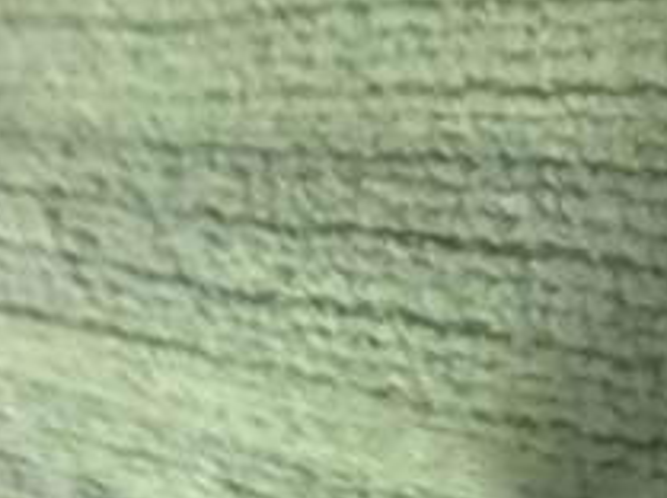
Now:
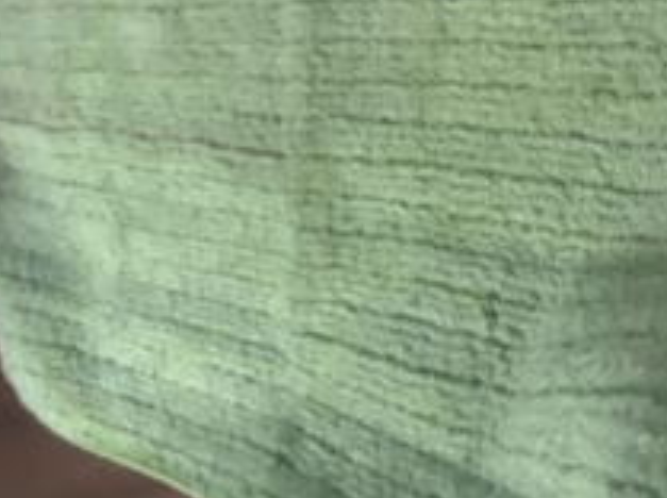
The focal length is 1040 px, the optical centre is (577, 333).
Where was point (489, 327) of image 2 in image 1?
[55, 235]
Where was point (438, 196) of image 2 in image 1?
out of view
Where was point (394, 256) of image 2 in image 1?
out of view
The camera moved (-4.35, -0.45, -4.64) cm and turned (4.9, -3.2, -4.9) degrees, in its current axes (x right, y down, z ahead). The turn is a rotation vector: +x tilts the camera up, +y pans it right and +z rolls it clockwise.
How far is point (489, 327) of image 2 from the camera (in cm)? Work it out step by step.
Match in image 1: (55, 235)
Lens distortion: small
With the camera's turn undone = (55, 235) rotated by (-4.9, 3.2, 4.9) degrees = (135, 285)
Shift in x = 135 − 489 = -354 px
Pixels from centre = 135 − 577 = -442 px
Depth = (focal length × move right − pixels from centre × move ahead) / shift = (1040 × (-4.35) − (-442) × (-4.64)) / (-354) = (-4524 − 2050.88) / (-354) = -6574.88 / (-354) = 18.6 cm
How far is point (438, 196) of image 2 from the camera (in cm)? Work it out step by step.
Match in image 1: out of view, so can't triangulate
Depth by eye ≈ 18.4 cm
